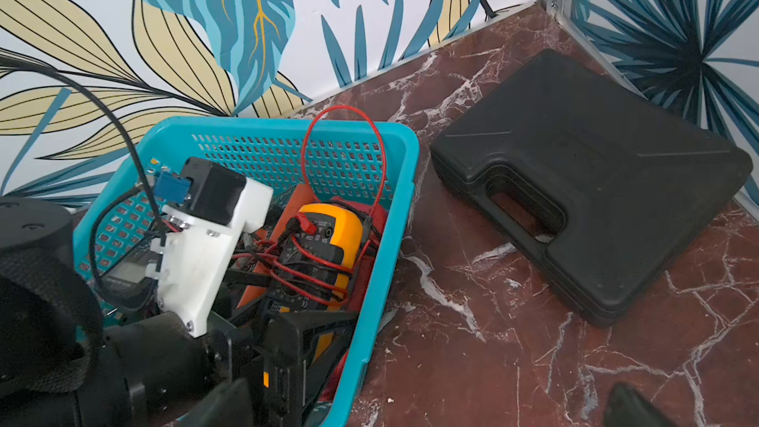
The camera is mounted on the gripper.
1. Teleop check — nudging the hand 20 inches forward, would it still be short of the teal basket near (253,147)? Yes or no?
no
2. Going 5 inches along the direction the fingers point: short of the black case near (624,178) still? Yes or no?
yes
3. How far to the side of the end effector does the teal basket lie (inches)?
7.9 inches to the left, approximately.
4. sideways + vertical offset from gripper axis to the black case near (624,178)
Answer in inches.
The alignment correction needed for the black case near (624,178) in the gripper's frame is 7.0 inches to the right and 1.9 inches down.
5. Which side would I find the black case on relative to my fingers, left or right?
It's right for the black case.
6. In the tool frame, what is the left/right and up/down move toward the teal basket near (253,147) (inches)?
Move 7.9 inches to the left and 2.5 inches down.
